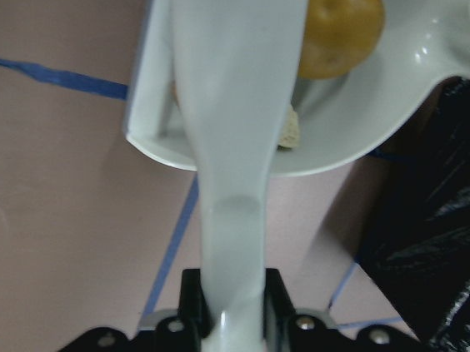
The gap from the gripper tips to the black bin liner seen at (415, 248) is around 22.4 cm.
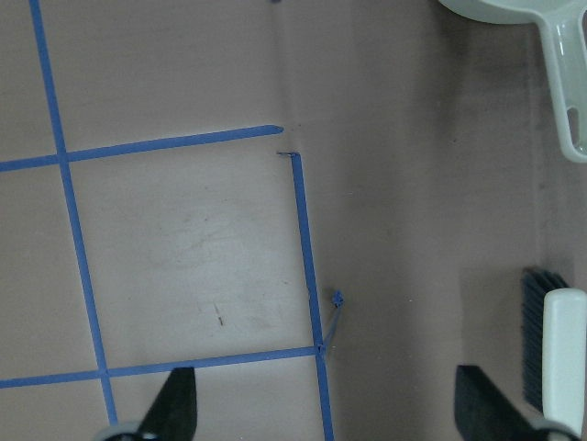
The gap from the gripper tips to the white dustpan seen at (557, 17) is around 36.3 cm.
